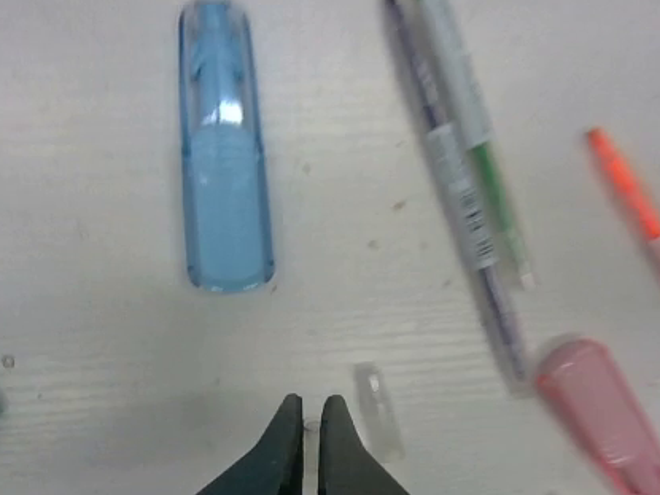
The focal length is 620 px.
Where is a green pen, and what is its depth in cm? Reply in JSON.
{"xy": [469, 113], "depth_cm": 20.1}
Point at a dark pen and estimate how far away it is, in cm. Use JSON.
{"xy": [454, 177], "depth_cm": 20.5}
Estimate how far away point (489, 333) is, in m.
0.222
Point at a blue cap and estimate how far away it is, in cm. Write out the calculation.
Position in the image: (223, 145)
Edge pixels: (181, 146), (262, 142)
Span in the image = sqrt((262 - 181)^2 + (146 - 142)^2) = 81 px
True span ≈ 2.4 cm
Depth = focal length * true span / span in the image = 620 * 2.4 / 81 = 18.4 cm
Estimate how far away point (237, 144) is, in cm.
18.3
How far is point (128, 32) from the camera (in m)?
0.183
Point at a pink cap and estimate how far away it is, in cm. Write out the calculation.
Position in the image: (608, 428)
Edge pixels: (583, 451), (645, 414)
Span in the image = sqrt((645 - 583)^2 + (451 - 414)^2) = 72 px
True span ≈ 2.7 cm
Depth = focal length * true span / span in the image = 620 * 2.7 / 72 = 23.2 cm
